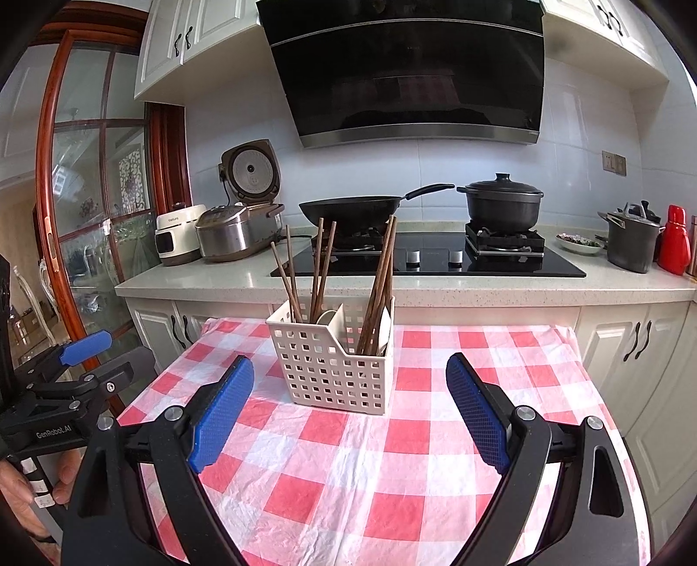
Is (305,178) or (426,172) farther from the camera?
(305,178)

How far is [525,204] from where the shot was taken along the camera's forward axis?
0.564 metres

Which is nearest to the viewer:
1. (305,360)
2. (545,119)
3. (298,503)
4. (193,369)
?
(298,503)

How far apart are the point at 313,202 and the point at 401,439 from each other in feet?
2.471

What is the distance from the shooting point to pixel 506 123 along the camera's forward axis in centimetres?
69.0

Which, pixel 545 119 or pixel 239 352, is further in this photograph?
pixel 545 119

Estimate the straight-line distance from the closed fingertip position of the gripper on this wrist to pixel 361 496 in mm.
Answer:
212

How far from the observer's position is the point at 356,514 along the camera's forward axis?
0.204 meters

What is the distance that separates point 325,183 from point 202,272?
0.602 m

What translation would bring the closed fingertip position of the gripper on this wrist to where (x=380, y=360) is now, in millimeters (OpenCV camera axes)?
(34, 46, 168)

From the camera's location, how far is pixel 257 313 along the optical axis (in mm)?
637

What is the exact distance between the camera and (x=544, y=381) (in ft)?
1.088

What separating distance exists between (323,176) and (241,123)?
0.500 m

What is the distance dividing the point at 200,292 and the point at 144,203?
3.025ft

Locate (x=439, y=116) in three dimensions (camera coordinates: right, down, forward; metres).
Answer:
(0.302, -0.581, 0.742)

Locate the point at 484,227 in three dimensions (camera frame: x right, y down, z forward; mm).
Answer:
(372, -169, 669)

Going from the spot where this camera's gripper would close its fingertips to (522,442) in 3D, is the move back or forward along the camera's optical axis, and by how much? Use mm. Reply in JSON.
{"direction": "back", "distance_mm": 70}

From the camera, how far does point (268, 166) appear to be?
0.961 m

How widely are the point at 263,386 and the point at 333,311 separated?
0.184 m

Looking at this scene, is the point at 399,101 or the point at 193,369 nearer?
the point at 193,369

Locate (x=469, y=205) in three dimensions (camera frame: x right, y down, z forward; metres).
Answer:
(0.345, -0.238, 0.697)

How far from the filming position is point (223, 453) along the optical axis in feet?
0.921

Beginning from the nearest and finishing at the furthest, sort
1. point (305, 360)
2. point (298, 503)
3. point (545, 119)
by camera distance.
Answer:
point (298, 503) → point (305, 360) → point (545, 119)

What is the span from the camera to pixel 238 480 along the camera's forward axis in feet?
0.798

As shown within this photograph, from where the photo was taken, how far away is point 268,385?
0.418m

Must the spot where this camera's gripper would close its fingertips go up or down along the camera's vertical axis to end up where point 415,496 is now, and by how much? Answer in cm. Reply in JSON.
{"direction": "down", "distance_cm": 18.7}

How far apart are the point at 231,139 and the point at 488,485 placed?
1.443 meters
